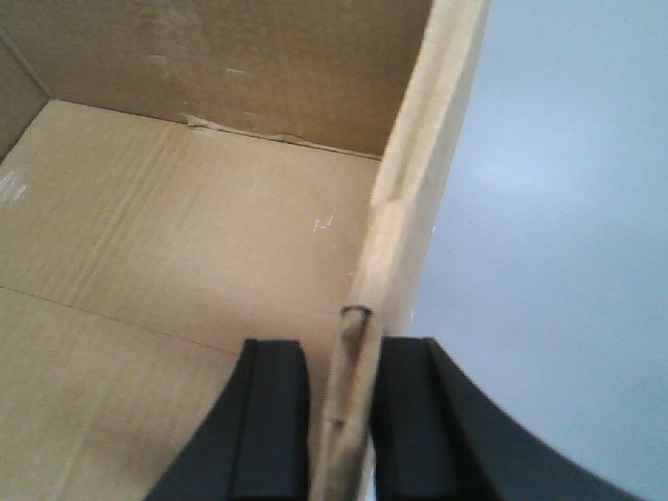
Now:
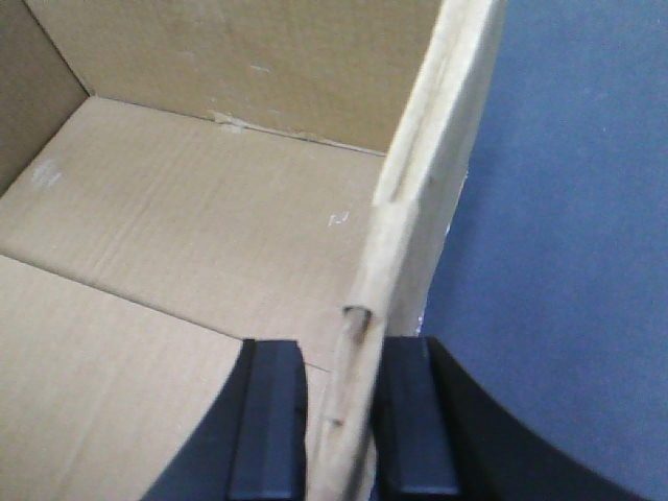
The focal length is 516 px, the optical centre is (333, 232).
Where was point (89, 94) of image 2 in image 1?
[49, 98]
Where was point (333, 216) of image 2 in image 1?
[317, 221]
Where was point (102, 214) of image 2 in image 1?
[73, 226]
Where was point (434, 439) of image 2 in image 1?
on the gripper
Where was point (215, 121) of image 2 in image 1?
[188, 124]
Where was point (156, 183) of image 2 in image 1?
[128, 190]
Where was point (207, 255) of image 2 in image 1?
[188, 264]
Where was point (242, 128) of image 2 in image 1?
[217, 131]
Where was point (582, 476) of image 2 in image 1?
on the gripper
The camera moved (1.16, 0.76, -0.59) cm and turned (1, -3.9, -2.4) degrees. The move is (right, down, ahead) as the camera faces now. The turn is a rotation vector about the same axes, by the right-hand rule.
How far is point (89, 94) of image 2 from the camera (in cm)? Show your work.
Match in image 1: (49, 98)
Lens distortion: small
Without the rotation = (49, 98) rotated by (-1, 3.9, 2.4) degrees = (100, 101)
Parallax in x = 100 − 89 = 11 px
Pixels from centre = 100 − 333 = -233 px
Depth = (focal length × move right − pixels from centre × move ahead) ÷ parallax = (516 × 1.16 − (-233) × (-0.59)) ÷ 11 = (598.56 − 137.47) ÷ 11 = 461.09 ÷ 11 = 41.9 cm
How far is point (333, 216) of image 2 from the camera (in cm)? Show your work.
Match in image 1: (317, 221)
Lens distortion: small
Without the rotation = (317, 221) rotated by (-1, 3.9, 2.4) degrees = (352, 230)
Parallax in x = 352 − 333 = 19 px
Pixels from centre = 352 − 333 = 19 px
Depth = (focal length × move right − pixels from centre × move ahead) ÷ parallax = (516 × 1.16 − 19 × (-0.59)) ÷ 19 = (598.56 − (-11.21)) ÷ 19 = 609.77 ÷ 19 = 32.1 cm
